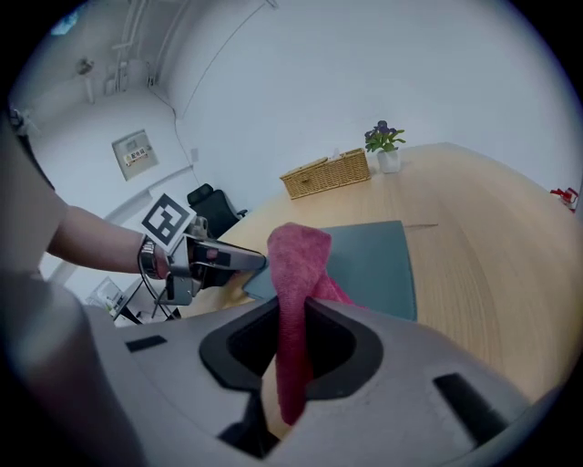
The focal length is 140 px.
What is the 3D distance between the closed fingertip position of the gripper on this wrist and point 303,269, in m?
0.026

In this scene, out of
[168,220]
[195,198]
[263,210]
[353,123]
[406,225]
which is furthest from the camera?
[195,198]

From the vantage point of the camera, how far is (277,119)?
875mm

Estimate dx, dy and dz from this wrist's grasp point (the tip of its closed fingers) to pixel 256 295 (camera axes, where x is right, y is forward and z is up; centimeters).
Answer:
(-4.4, 7.3, -3.9)

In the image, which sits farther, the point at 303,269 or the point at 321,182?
the point at 321,182

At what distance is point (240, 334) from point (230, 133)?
1625 millimetres

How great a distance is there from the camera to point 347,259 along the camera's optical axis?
0.549 ft

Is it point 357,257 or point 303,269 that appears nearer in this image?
point 303,269

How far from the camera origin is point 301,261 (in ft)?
0.370

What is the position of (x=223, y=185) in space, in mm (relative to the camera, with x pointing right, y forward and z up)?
(-921, 1672, 594)

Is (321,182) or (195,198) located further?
(195,198)

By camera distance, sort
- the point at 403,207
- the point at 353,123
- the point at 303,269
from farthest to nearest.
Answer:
the point at 353,123 → the point at 403,207 → the point at 303,269

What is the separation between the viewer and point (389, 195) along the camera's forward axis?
0.872 ft

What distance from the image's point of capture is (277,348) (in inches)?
3.29

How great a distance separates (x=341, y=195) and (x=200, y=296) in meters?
0.439

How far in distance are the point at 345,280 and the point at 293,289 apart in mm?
75

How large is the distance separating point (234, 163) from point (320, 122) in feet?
3.338

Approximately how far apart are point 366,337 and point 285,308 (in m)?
0.058

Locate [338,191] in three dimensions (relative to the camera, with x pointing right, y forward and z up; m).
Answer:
(0.145, 0.412, 0.120)

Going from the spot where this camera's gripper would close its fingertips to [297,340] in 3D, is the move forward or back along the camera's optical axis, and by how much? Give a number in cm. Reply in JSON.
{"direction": "back", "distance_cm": 2.5}

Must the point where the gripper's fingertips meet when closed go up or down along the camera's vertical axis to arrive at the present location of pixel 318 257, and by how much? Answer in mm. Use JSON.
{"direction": "up", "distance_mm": 28}

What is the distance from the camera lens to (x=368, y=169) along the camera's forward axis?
380 millimetres

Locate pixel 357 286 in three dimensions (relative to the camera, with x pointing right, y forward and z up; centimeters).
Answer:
(6.8, 13.0, -6.0)

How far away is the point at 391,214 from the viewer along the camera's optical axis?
212mm

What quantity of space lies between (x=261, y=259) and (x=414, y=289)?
20.5 centimetres

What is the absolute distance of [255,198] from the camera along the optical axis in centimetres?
152.2

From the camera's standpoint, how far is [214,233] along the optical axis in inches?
67.29
